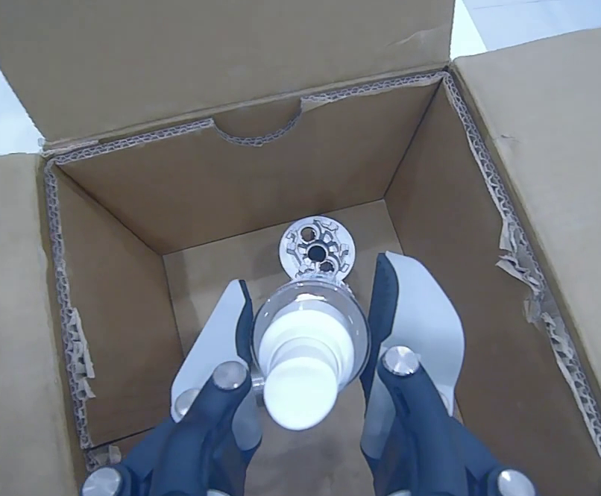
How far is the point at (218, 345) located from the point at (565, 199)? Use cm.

roughly 18.6 centimeters

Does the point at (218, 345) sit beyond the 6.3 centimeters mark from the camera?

yes

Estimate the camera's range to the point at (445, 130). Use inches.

The camera is 8.7 inches from the point at (445, 130).

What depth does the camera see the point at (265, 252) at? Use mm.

Roughly 336 millimeters.

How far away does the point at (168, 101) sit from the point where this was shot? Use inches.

About 7.6 inches from the camera.

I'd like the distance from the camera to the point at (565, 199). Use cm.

I'd estimate 17.8 centimeters.

